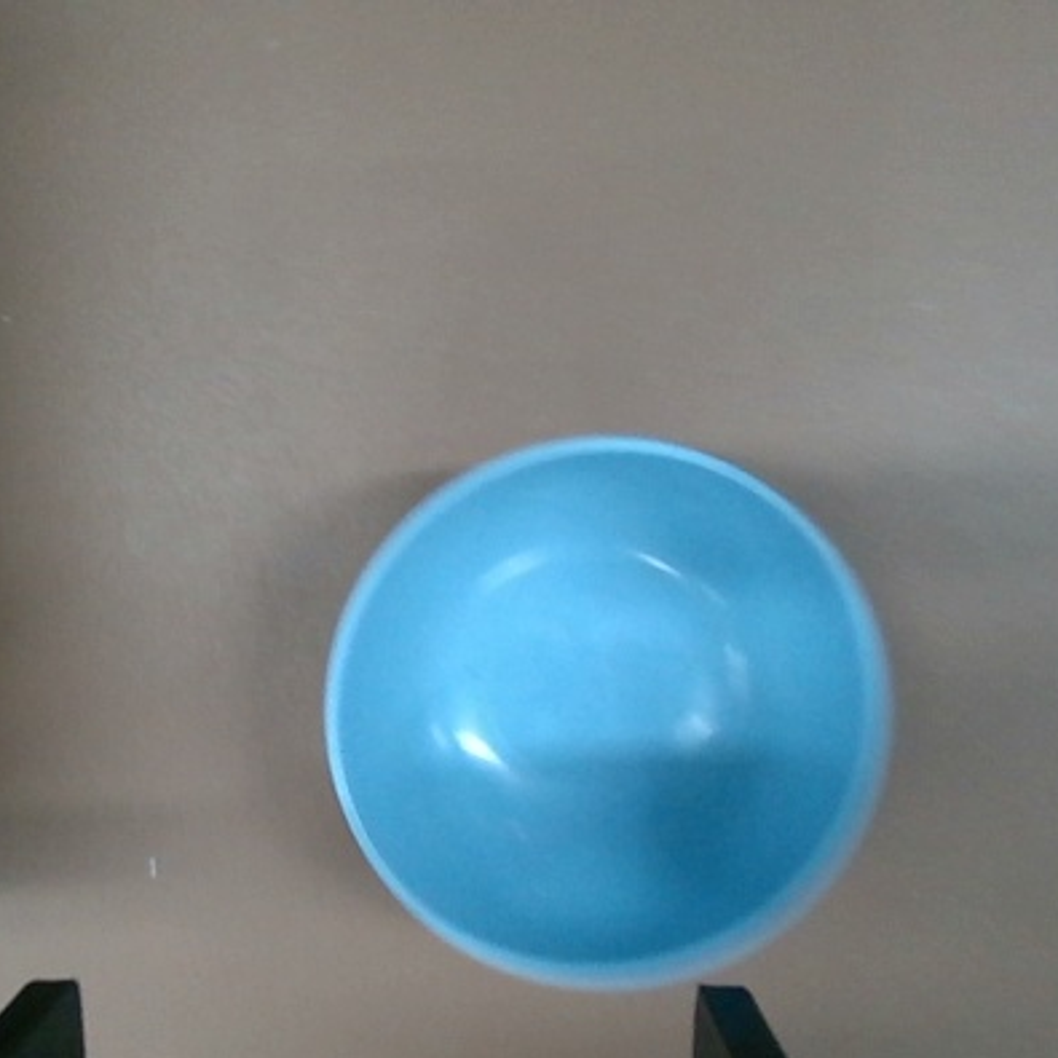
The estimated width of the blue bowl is 139mm.
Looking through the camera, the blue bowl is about 286mm away.
